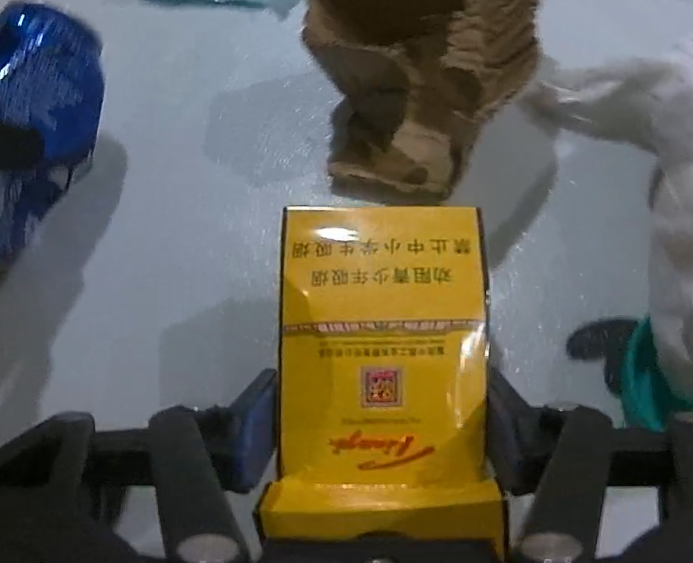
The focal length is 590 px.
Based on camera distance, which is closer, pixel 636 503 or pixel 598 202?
pixel 636 503

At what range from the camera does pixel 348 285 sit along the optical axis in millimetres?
129

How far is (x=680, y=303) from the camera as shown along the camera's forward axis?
133 millimetres

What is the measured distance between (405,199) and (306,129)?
0.06 m

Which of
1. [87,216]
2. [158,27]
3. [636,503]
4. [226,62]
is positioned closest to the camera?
[636,503]

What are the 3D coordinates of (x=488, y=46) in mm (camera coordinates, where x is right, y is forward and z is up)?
(52, 199, 86)

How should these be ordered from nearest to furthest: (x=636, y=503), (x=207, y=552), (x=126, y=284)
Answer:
1. (x=207, y=552)
2. (x=636, y=503)
3. (x=126, y=284)

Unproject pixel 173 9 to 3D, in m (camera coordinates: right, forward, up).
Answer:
(-0.101, 0.297, 0.152)

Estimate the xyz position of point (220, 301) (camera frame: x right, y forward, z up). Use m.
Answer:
(-0.045, 0.206, -0.008)

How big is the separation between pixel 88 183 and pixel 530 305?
19.6 cm

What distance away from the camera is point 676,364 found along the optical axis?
13.9 centimetres

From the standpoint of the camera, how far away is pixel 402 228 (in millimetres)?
132

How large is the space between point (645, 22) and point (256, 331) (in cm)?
21.8

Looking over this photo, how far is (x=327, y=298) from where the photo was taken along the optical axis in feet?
0.42

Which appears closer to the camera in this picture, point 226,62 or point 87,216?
point 87,216

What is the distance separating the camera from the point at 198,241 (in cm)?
22.0

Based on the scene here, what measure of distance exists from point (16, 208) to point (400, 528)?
18.4 centimetres

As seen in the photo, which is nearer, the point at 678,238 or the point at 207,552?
the point at 207,552

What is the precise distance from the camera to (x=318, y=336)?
12.6 centimetres

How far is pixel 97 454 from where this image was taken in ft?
0.28

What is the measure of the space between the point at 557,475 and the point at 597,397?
4.06 inches

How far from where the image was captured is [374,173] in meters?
0.21

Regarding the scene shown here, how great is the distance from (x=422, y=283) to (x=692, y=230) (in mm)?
72
